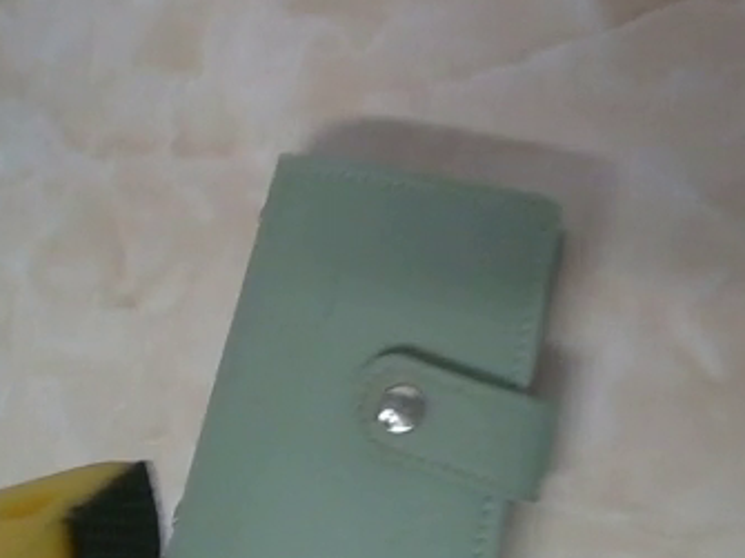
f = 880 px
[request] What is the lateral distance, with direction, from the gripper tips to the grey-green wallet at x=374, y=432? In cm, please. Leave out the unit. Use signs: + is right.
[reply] -2.6
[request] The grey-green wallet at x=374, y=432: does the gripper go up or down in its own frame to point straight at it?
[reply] down
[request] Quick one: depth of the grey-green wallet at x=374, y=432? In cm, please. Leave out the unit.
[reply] 19.1
